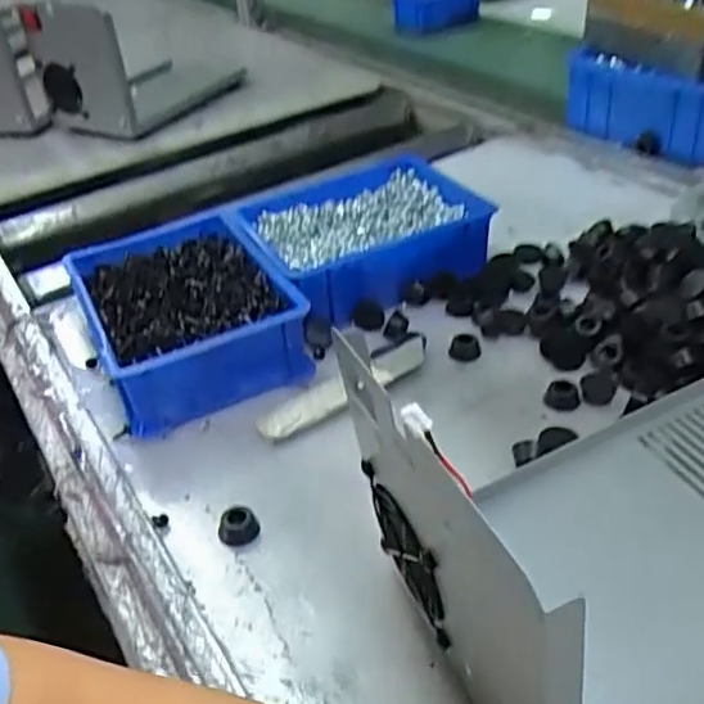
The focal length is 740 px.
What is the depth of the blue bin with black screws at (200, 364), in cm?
59.5
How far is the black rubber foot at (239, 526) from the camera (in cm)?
45.0
